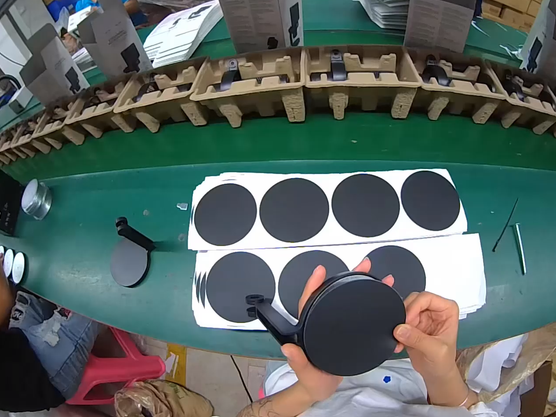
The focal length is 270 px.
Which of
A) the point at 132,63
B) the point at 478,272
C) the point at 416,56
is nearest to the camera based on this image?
the point at 478,272

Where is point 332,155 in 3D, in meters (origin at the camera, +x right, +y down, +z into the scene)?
(0.103, -0.100, 0.500)

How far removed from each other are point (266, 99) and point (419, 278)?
1.412 ft

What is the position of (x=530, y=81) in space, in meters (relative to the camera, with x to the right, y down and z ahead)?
(0.628, -0.321, 0.390)

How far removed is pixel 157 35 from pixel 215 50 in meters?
0.243

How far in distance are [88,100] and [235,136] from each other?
489mm

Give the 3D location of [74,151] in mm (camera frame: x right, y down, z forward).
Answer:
(-660, -177, 670)

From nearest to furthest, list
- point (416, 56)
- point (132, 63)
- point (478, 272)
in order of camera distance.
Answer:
point (478, 272) → point (416, 56) → point (132, 63)

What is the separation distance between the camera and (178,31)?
0.744m

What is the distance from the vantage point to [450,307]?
221 millimetres

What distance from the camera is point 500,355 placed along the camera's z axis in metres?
0.503

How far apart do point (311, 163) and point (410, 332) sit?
35.2cm

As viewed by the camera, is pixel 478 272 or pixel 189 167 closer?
pixel 478 272

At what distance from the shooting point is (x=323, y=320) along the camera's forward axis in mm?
206

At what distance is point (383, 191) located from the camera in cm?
35.7

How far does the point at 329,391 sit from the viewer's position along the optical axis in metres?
0.220

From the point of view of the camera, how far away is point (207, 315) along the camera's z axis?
0.336m

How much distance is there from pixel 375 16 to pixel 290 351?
3.007 feet

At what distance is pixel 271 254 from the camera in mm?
354

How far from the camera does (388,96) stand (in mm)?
480

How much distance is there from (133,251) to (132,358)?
78.6 centimetres

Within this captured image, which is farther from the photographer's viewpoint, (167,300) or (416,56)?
(416,56)
